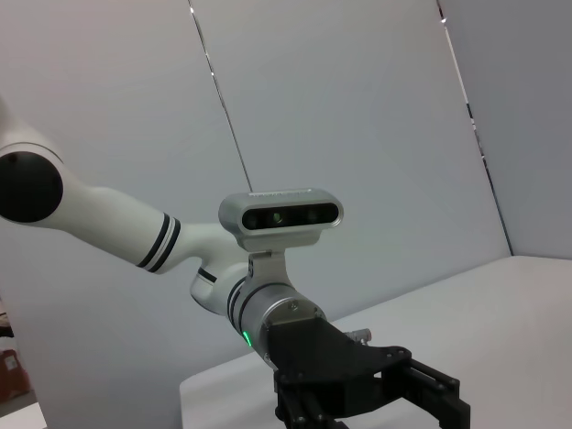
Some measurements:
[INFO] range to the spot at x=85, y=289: 85.5 cm
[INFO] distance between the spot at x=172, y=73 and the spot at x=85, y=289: 35.7 cm
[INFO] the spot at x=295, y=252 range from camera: 91.1 cm
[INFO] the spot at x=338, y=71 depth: 91.2 cm
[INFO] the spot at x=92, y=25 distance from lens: 84.3 cm
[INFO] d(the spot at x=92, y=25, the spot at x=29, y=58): 10.3 cm
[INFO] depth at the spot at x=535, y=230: 89.2 cm
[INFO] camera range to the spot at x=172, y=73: 86.6 cm
